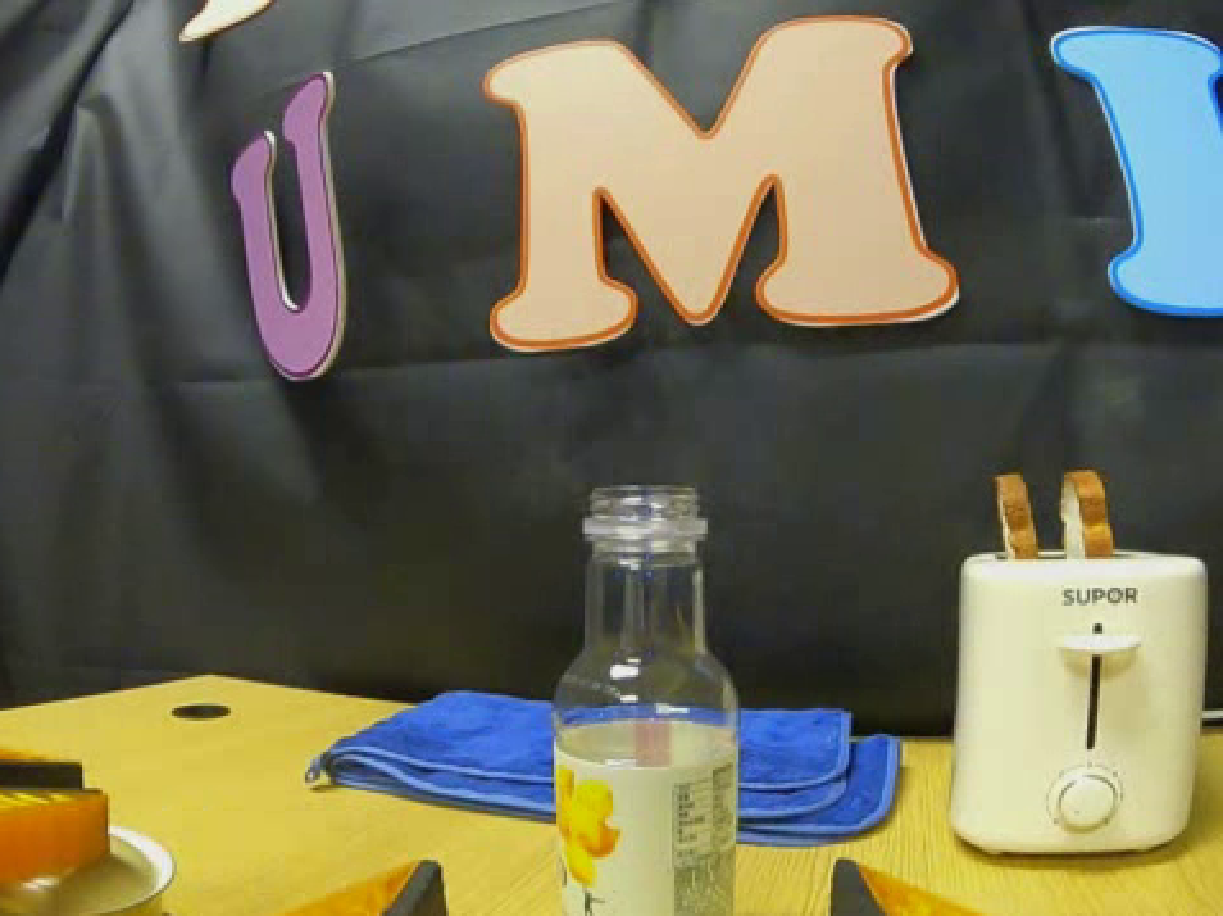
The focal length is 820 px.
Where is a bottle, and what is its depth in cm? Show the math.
Pixel: (647, 717)
Edges: (555, 747), (737, 747)
Size in the image = 737 − 555 = 182 px
Real size ≈ 5.7 cm
Distance from the camera = focal length × real size ÷ size in the image = 820 × 5.7 ÷ 182 = 25.7 cm
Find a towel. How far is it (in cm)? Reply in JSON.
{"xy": [455, 750], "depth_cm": 52.4}
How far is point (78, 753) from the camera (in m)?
0.51
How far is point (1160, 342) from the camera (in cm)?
50.4
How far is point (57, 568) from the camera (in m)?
0.84
